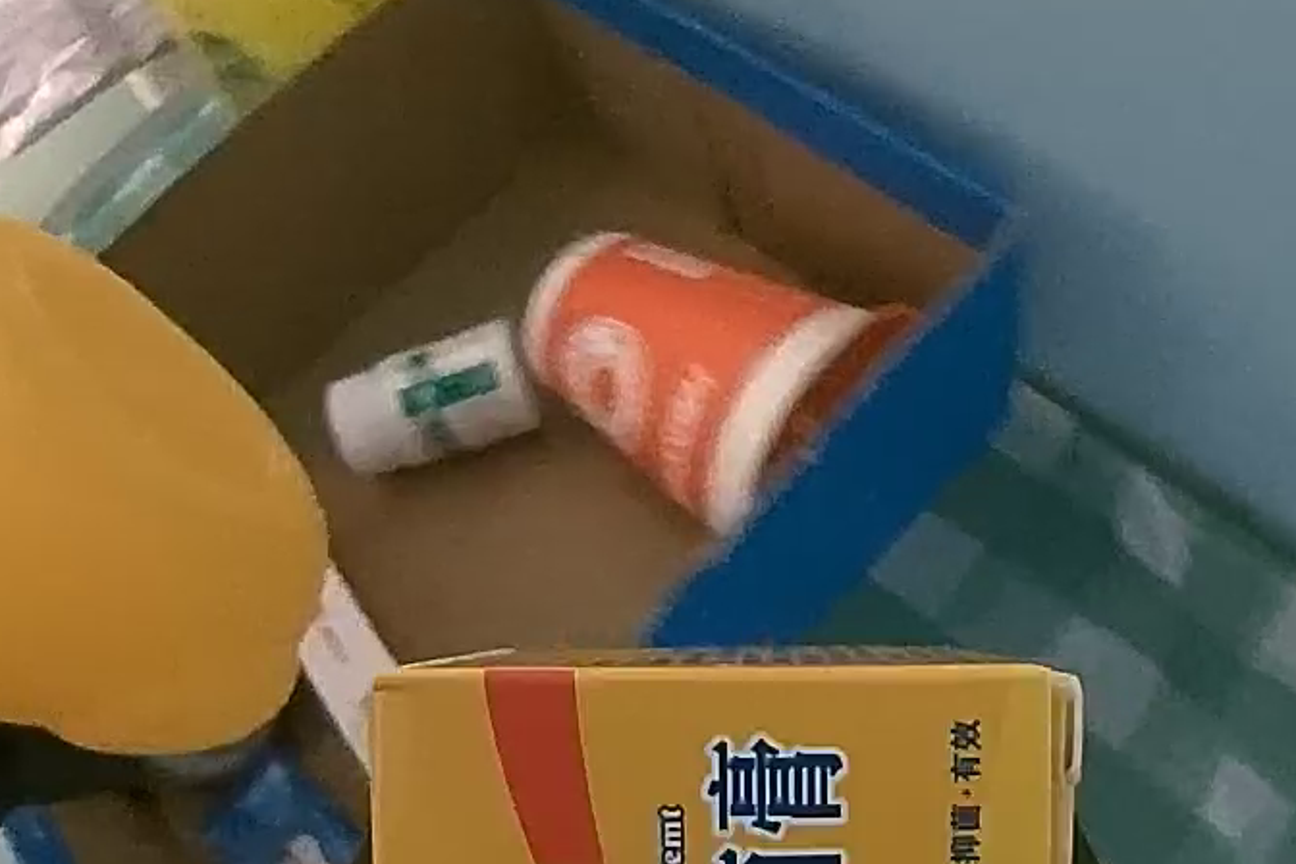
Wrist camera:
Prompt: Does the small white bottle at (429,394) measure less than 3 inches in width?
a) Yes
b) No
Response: a

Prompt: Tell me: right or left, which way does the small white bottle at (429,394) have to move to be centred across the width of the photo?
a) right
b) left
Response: a

